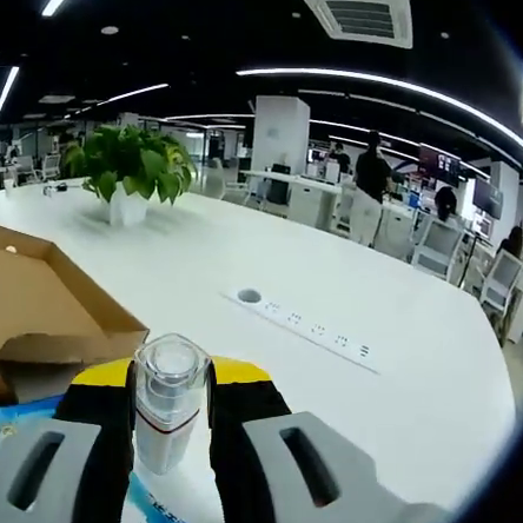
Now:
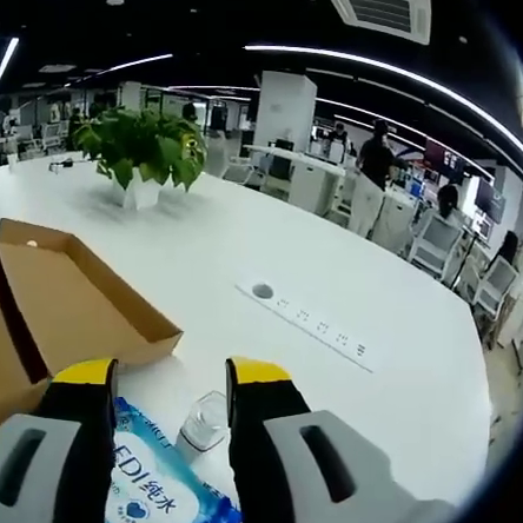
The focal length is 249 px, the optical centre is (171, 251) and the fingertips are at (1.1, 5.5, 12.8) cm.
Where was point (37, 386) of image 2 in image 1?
out of view
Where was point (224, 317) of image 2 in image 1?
[205, 321]
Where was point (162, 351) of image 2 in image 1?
[124, 347]
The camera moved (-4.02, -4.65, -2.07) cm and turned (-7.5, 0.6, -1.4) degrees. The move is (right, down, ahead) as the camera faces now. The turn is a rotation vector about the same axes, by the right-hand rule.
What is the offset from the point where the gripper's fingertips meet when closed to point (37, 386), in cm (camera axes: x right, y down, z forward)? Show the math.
In image 1: out of view, so can't triangulate
Depth ≈ 15.3 cm
Right of the camera ≈ -10.5 cm
Down from the camera ≈ 10.7 cm
Offset = (right, down, depth) - fingertips = (-10.5, 10.7, 15.3) - (1.1, 5.5, 12.8) = (-11.6, 5.2, 2.5) cm
Between the fingers? no
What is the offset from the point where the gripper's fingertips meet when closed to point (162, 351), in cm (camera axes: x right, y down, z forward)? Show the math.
In image 1: (124, 347)
Lens distortion: small
Corrected for the turn = (124, 347) rotated by (7.5, -0.6, 1.4) degrees = (121, 310)
Disparity in x = 121 - 162 = -41 px
Pixels from centre = 121 - 171 = -50 px
Depth = (focal length × move right - pixels from centre × move ahead) / disparity = (249 × (-4.02) - (-50) × (-2.07)) / (-41) = (-1000.98 - 103.5) / (-41) = -1104.48 / (-41) = 26.9 cm
Right of the camera ≈ -1.0 cm
Down from the camera ≈ 11.5 cm
Offset = (right, down, depth) - fingertips = (-1.0, 11.5, 26.9) - (1.1, 5.5, 12.8) = (-2.1, 6.0, 14.1) cm
Between the fingers? no
